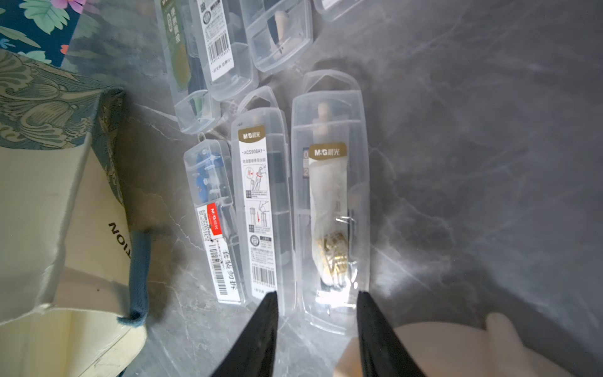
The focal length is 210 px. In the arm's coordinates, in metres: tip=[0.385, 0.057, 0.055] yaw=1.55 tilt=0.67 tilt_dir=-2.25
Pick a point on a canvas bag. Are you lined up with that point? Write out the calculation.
Canvas bag: pixel (66, 248)
Spot straight below the gripper: (335, 279)
Error right in the picture ≈ -0.191 m
Error up in the picture ≈ 0.000 m
Picture right, in the arm's axes = (cos(yaw), sin(yaw)) = (cos(1.55), sin(1.55)) = (0.021, 1.000)
Picture up, in the arm's axes = (-sin(yaw), cos(yaw)) = (-1.000, 0.021)
Move = error right × picture right + error up × picture up = -0.191 × (0.021, 1.000) + 0.000 × (-1.000, 0.021) = (-0.004, -0.191) m
New position = tip + move = (0.385, 0.057) + (-0.004, -0.191) = (0.381, -0.134) m
Length of the move = √((-0.004)² + (-0.191)²) = 0.191 m
Lined up (within 0.02 m)? 0.191 ≥ 0.02, so no
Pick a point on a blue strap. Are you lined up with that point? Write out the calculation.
Blue strap: pixel (141, 238)
Spot straight below the gripper: (335, 279)
Error right in the picture ≈ -0.261 m
Error up in the picture ≈ -0.024 m (measured in the arm's xy plane; from this camera angle, the point appears above the landing spot)
Picture right, in the arm's axes = (cos(yaw), sin(yaw)) = (cos(1.55), sin(1.55)) = (0.021, 1.000)
Picture up, in the arm's axes = (-sin(yaw), cos(yaw)) = (-1.000, 0.021)
Move = error right × picture right + error up × picture up = -0.261 × (0.021, 1.000) + (-0.024) × (-1.000, 0.021) = (0.019, -0.262) m
New position = tip + move = (0.385, 0.057) + (0.019, -0.262) = (0.404, -0.205) m
Length of the move = √(0.019² + (-0.262)²) = 0.263 m
Lined up (within 0.02 m)? 0.263 ≥ 0.02, so no
